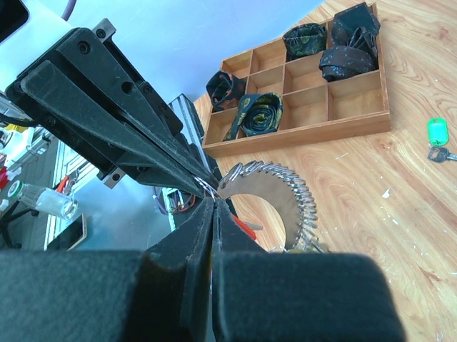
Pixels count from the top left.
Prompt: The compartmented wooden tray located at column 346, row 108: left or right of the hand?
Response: right

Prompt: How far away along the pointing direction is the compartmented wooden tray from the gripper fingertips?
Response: 0.321 meters

